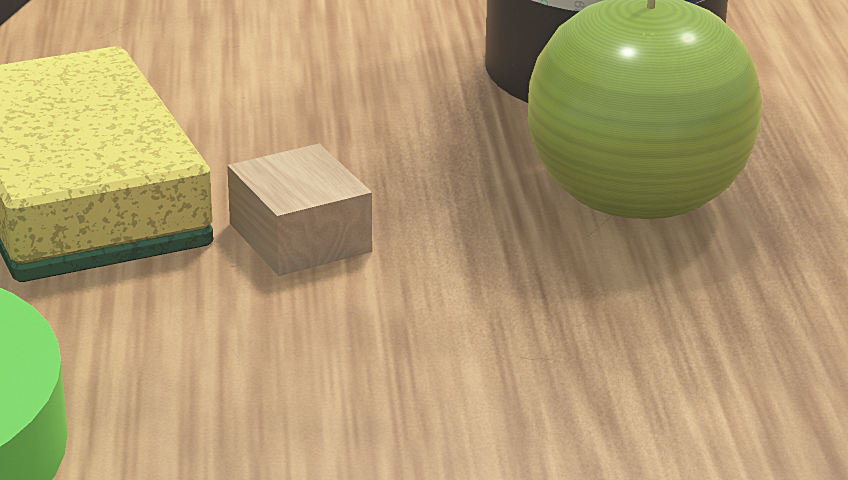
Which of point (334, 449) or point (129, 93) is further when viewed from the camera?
point (129, 93)

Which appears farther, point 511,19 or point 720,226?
point 511,19

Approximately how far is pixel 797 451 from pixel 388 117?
0.230 meters

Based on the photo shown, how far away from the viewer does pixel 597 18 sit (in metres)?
0.649

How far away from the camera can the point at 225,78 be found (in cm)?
76.2

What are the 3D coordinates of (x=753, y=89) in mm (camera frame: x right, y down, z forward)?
(103, -47, 648)

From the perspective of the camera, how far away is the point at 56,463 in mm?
550

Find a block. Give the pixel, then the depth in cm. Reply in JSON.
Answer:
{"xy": [300, 209], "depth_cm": 63.3}

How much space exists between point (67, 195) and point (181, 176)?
0.036m

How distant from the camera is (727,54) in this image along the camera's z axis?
64.3 cm

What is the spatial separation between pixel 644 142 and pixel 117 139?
16.6 cm

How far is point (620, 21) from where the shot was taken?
644mm

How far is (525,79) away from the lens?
743mm

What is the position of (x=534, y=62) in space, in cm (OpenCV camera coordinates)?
(3.9, -6.3, 73.7)

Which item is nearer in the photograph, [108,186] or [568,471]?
[568,471]

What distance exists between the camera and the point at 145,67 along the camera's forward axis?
2.523 feet

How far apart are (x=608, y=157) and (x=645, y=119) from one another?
0.056ft

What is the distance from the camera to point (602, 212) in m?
0.677
